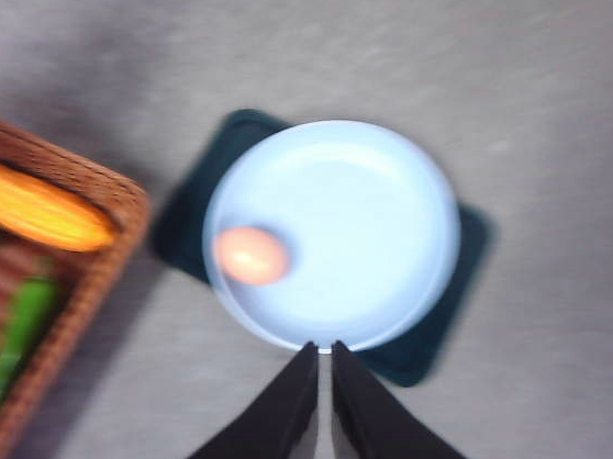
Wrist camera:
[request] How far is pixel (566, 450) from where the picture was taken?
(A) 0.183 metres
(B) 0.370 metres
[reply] (B) 0.370 metres
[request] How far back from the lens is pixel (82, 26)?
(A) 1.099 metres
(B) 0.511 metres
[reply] (B) 0.511 metres
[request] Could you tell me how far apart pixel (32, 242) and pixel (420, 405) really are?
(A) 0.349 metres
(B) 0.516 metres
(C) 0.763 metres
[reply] (A) 0.349 metres
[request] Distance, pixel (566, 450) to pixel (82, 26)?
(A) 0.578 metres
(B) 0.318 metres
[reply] (A) 0.578 metres
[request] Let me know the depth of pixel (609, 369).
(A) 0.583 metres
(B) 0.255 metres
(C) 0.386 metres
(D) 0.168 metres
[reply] (C) 0.386 metres
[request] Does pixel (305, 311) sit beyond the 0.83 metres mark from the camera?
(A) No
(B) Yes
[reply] (A) No
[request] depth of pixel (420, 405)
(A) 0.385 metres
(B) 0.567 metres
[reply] (A) 0.385 metres
